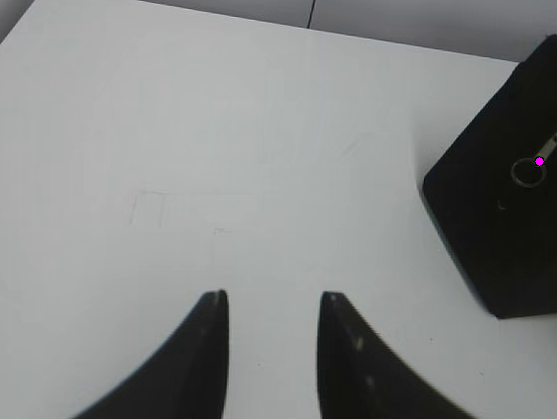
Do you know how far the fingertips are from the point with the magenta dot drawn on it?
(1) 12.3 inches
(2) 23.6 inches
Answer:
(1) 12.3 inches
